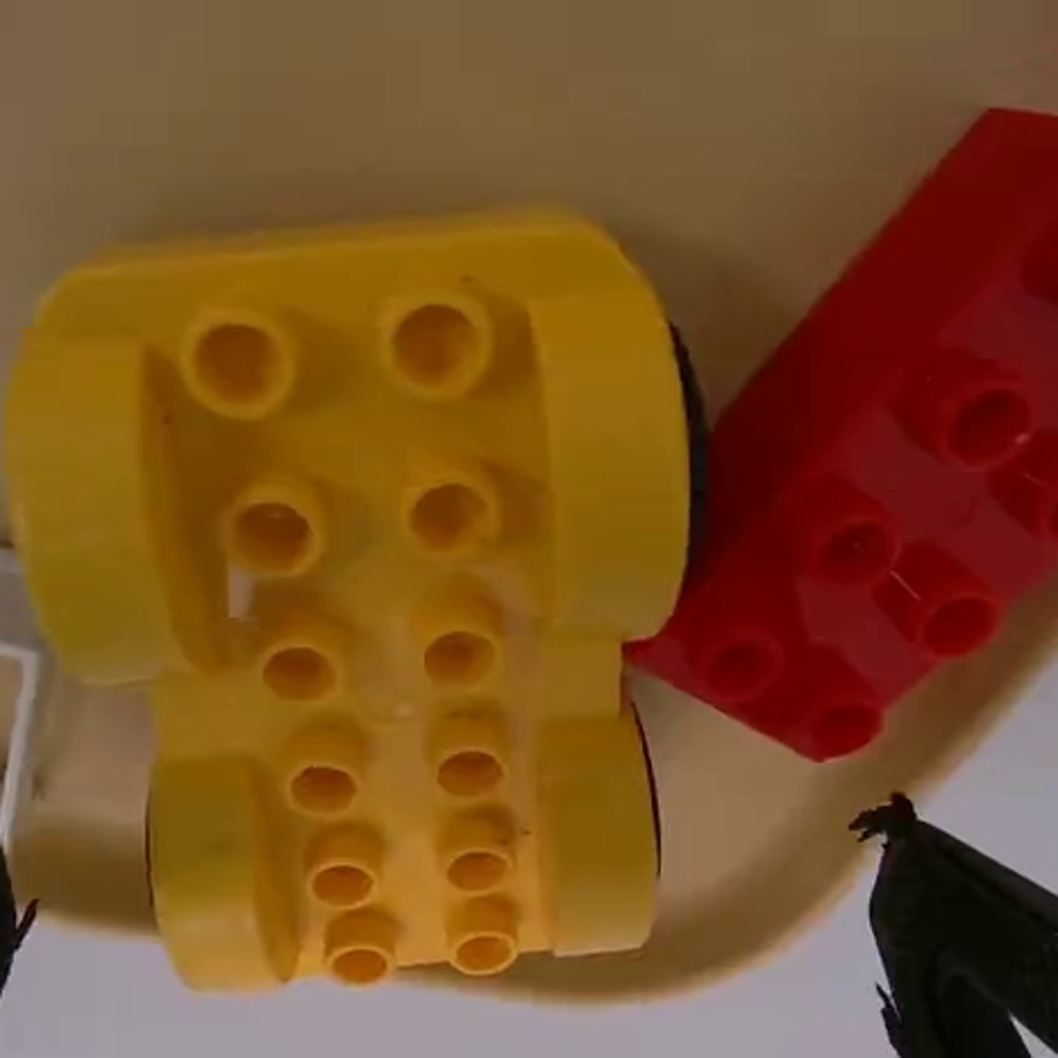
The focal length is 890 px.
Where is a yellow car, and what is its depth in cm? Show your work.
Pixel: (368, 480)
Endpoints: (39, 621), (680, 583)
Apparent size = √((680 − 39)² + (621 − 583)²) = 642 px
True size ≈ 5.6 cm
Depth = focal length × true size ÷ apparent size = 890 × 5.6 ÷ 642 = 7.8 cm
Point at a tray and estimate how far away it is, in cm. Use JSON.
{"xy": [334, 114], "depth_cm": 8.4}
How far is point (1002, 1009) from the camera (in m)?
0.076
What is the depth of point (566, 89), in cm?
8.5
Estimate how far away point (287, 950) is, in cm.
10.1
